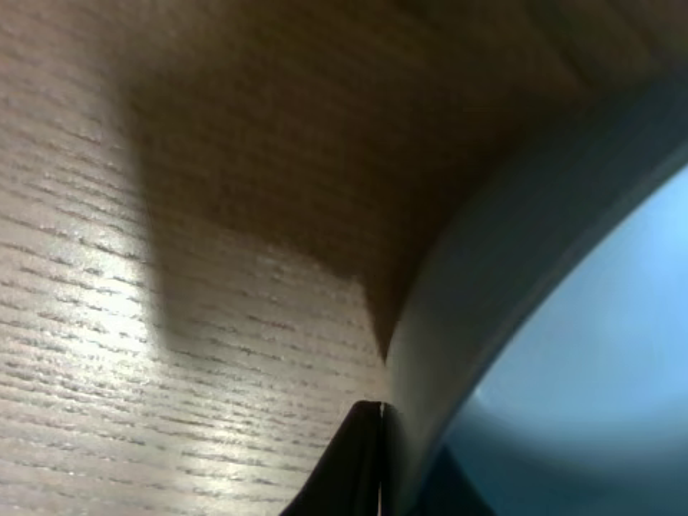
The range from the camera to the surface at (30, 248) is 10.0 cm.
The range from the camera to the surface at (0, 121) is 9.2 cm.
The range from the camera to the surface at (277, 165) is 10.5 cm.
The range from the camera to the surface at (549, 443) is 13.6 cm.
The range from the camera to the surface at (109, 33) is 9.1 cm.
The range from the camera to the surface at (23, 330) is 10.5 cm.
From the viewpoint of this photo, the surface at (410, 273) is 12.1 cm away.
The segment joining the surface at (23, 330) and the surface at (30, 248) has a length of 1.9 cm.
